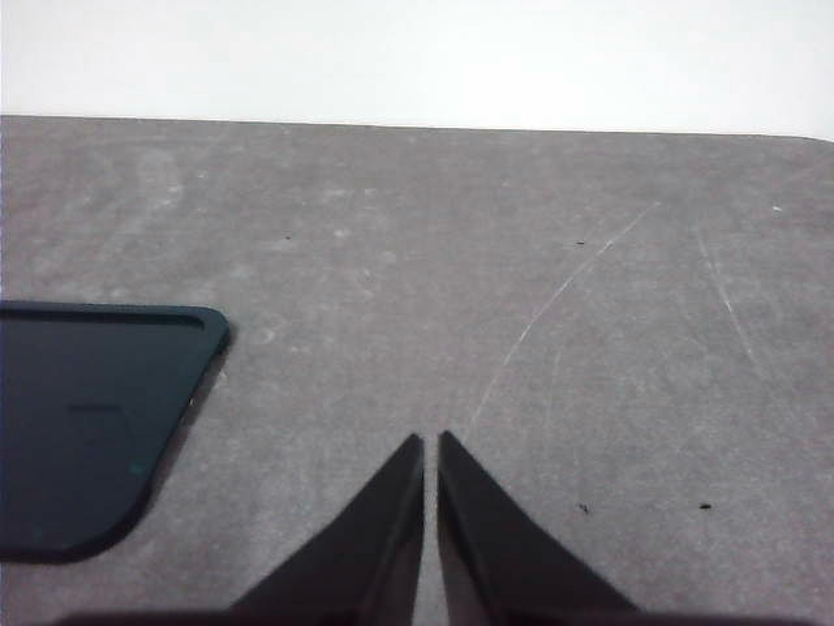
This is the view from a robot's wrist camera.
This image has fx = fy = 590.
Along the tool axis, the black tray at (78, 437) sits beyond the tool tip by 0.13 metres.
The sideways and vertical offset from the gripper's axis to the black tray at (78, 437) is 0.16 metres to the left and 0.08 metres down.
